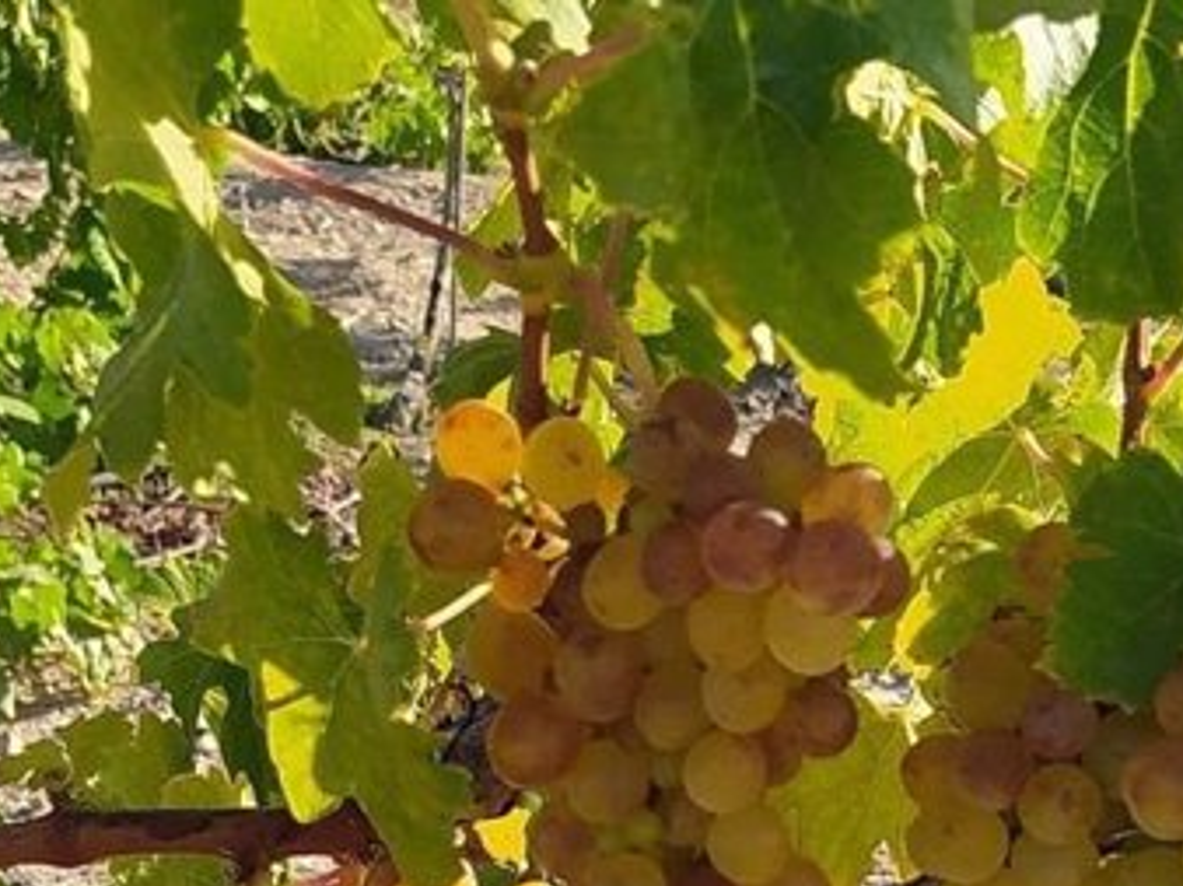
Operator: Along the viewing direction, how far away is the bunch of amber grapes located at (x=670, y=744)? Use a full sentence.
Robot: Seen from the camera, the bunch of amber grapes located at (x=670, y=744) lies at a depth of 71.7 cm.
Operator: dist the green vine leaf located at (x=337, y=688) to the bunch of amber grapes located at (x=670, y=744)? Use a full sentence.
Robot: Measured point to point, the green vine leaf located at (x=337, y=688) and the bunch of amber grapes located at (x=670, y=744) are 11.5 cm apart.
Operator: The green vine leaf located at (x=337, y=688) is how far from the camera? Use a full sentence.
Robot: The green vine leaf located at (x=337, y=688) appears at a camera distance of 80.8 cm.
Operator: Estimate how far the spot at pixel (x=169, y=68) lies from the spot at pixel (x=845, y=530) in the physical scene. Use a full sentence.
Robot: The spot at pixel (x=169, y=68) lies at a distance from the spot at pixel (x=845, y=530) of about 15.9 cm.
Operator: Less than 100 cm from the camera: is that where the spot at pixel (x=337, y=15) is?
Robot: Yes
